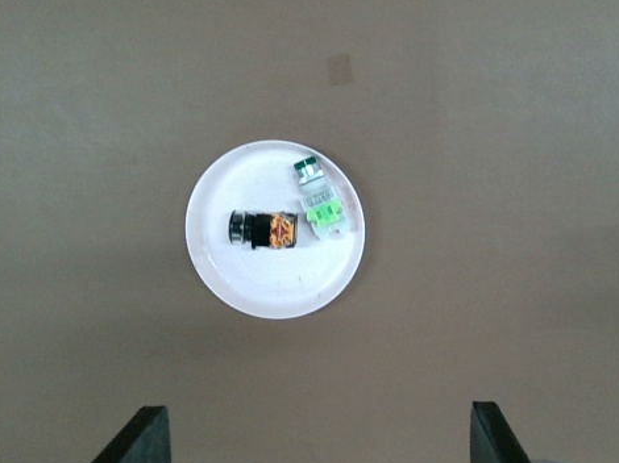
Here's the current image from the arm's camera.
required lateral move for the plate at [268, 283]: left
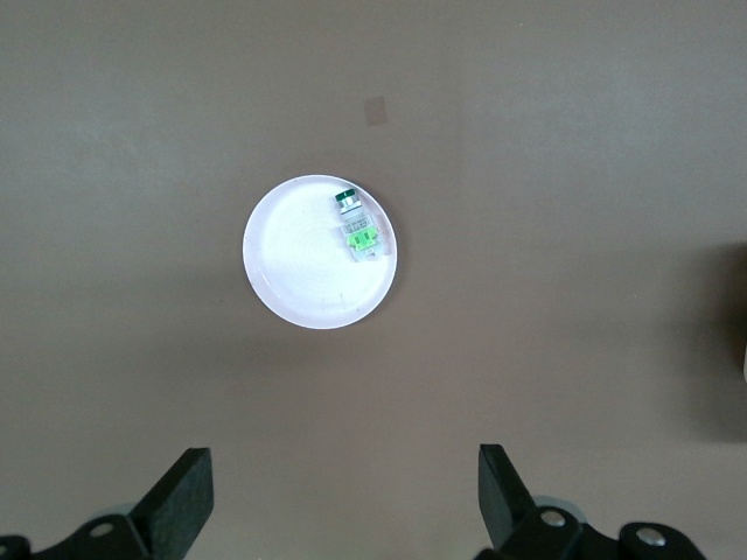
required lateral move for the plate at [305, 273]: left
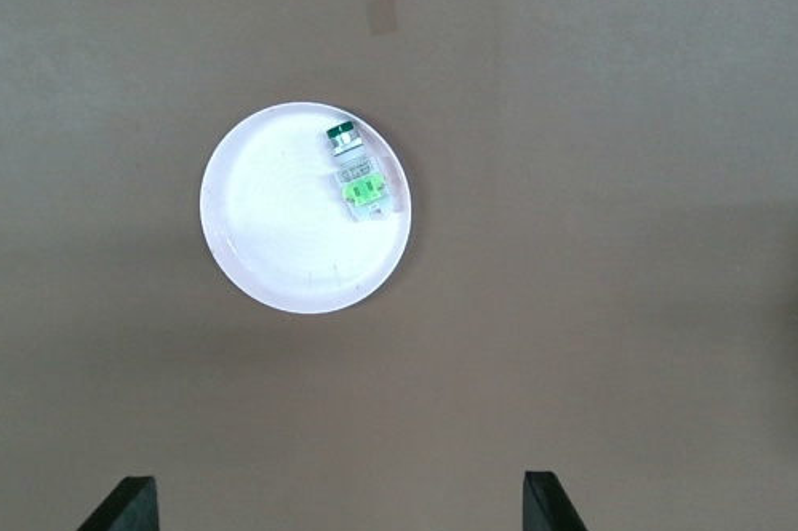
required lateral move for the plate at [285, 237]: left
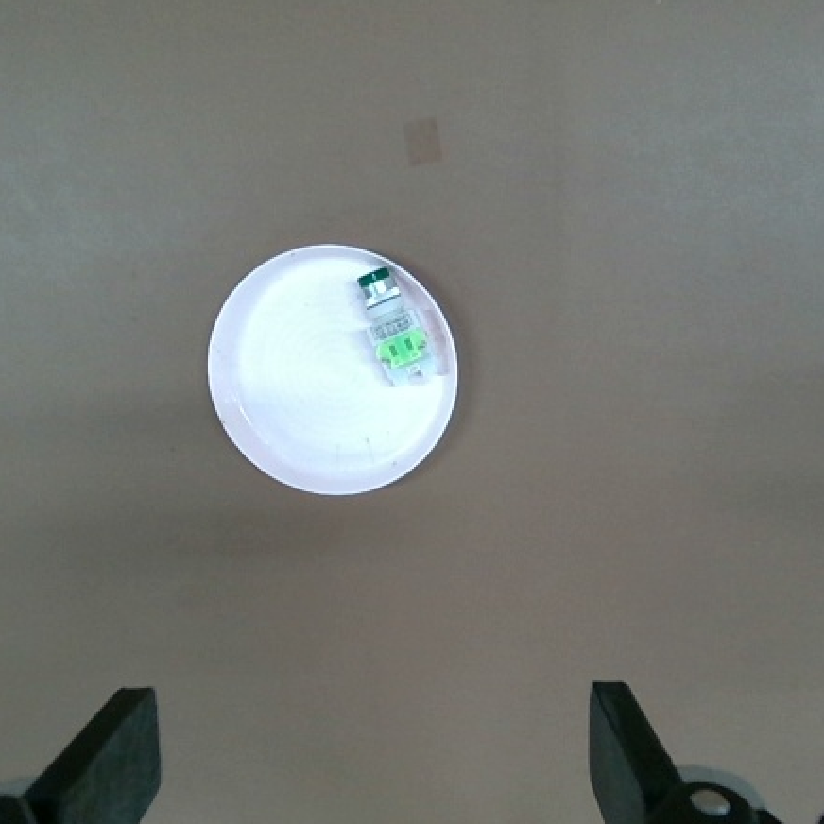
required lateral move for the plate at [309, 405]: left
